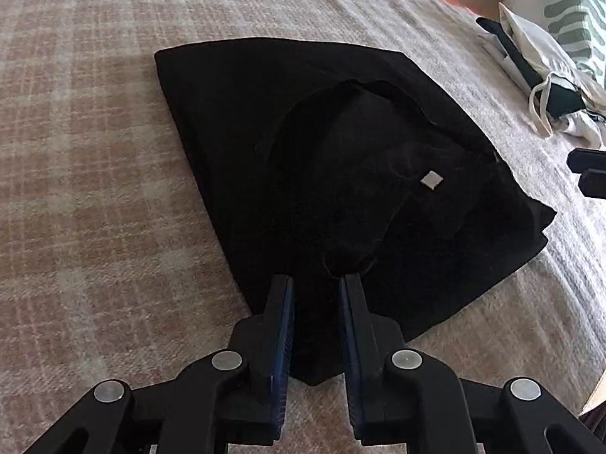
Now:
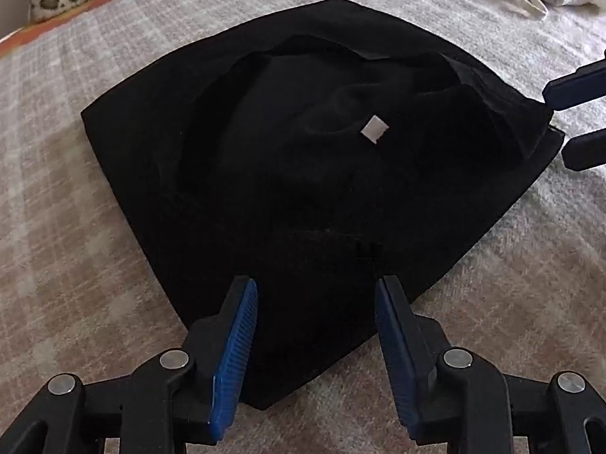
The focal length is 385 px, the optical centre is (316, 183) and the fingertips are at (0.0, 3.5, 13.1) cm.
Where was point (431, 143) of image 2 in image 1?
[464, 214]
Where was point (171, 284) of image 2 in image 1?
[235, 260]
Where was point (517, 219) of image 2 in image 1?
[499, 293]
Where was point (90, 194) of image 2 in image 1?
[152, 137]
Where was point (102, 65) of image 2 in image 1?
[175, 11]
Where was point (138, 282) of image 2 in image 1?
[197, 243]
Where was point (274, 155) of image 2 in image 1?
[353, 179]
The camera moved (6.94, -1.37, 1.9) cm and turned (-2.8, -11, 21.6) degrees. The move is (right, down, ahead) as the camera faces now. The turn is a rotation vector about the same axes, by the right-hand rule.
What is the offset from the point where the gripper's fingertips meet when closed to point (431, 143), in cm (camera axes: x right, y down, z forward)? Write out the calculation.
Match in image 1: (464, 214)
Lens distortion: small
Corrected for the turn = (464, 214) rotated by (2.8, 11, -21.6) degrees = (553, 121)
Shift in x = 553 - 431 = 122 px
Pixels from centre = 553 - 316 = 237 px
Depth = (focal length * move right - pixels from centre * move ahead) / shift = (385 * 6.94 - 237 * 1.9) / 122 = (2671.9 - 450.3) / 122 = 2221.6 / 122 = 18.2 cm
Right of the camera ≈ 5.7 cm
Down from the camera ≈ -2.0 cm
From the fingertips = (right, down, depth) - fingertips = (5.7, -2.0, 18.2) - (0.0, 3.5, 13.1) = (5.7, -5.5, 5.1) cm
If I closed now, would that point be between the fingertips? no
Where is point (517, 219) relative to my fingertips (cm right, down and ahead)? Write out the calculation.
Match in image 1: (499, 293)
Lens distortion: too large to triangulate
Estimated depth ≈ 17.0 cm
Right of the camera ≈ 9.9 cm
Down from the camera ≈ 1.8 cm
From the fingertips = (right, down, depth) - fingertips = (9.9, 1.8, 17.0) - (0.0, 3.5, 13.1) = (9.9, -1.7, 3.9) cm
If I closed now, would that point be between the fingertips? no
